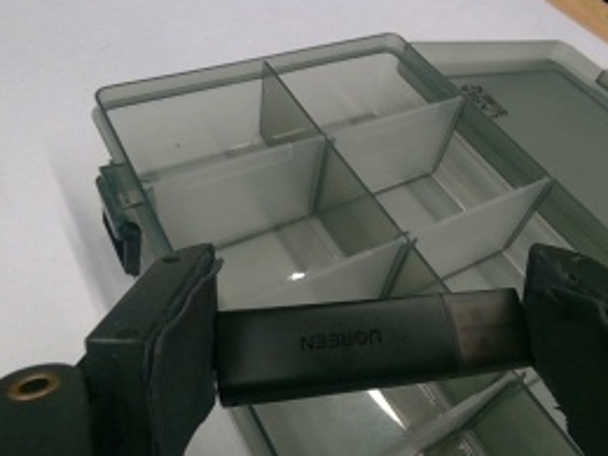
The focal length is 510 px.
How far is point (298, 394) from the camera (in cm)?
8.3
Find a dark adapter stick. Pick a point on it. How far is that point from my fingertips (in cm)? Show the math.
Where the fingertips would meet: pixel (369, 275), depth ~ 11.2 cm
Dark adapter stick: pixel (365, 344), depth ~ 8.5 cm
Ahead = object depth - fingertip depth = 8.5 - 11.2 = -2.7 cm
Right of the fingertips ~ -0.3 cm
Down from the fingertips ~ 1.0 cm
Straight-line distance = sqrt(ahead**2 + right**2 + down**2) = sqrt((-2.7)**2 + (-0.3)**2 + 1.0**2) = 2.9 cm
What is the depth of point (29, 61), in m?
0.239
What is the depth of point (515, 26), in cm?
33.5
